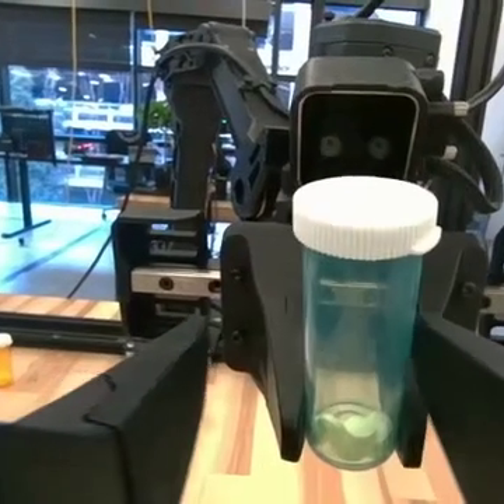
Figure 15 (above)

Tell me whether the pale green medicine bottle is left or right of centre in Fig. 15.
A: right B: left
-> A
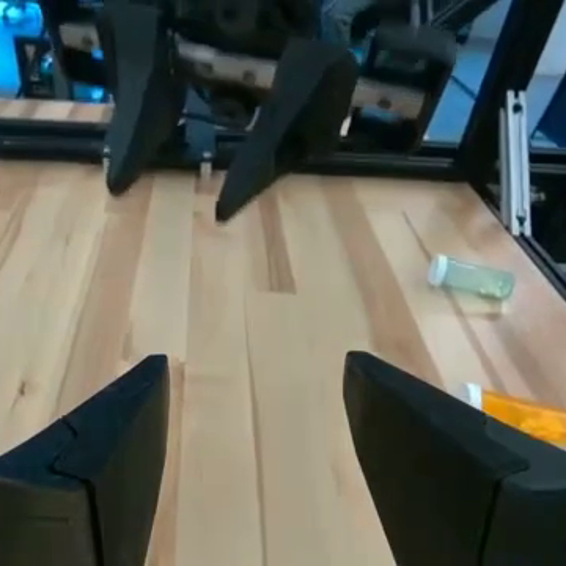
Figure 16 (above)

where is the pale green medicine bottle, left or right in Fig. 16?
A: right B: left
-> A
